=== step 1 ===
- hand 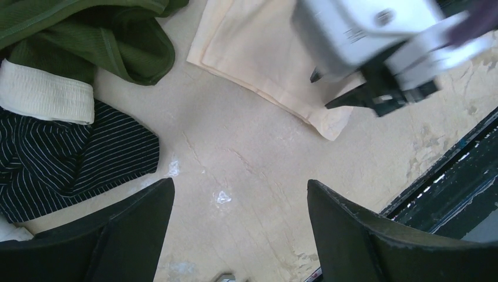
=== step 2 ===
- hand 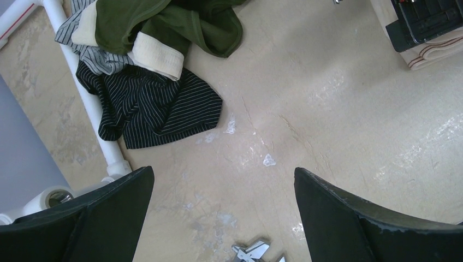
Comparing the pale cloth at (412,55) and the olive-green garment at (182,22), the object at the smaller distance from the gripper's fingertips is the olive-green garment.
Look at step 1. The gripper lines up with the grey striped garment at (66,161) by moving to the left.
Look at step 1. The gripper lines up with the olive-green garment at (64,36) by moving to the left.
